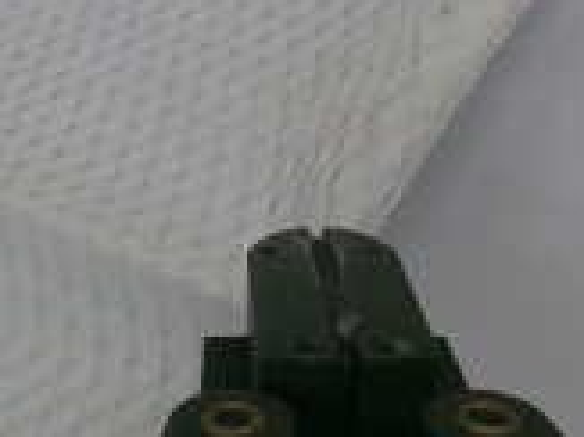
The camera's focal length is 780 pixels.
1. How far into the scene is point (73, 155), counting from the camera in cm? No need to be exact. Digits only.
17
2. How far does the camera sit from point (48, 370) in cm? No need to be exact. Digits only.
14
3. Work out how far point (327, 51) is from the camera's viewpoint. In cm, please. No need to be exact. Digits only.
17
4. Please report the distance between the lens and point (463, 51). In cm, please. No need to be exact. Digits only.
17
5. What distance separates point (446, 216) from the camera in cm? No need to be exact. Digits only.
15
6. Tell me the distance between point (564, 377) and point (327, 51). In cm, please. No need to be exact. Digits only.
9
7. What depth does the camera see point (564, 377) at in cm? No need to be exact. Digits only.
13
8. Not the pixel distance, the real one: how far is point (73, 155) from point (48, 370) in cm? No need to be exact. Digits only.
5
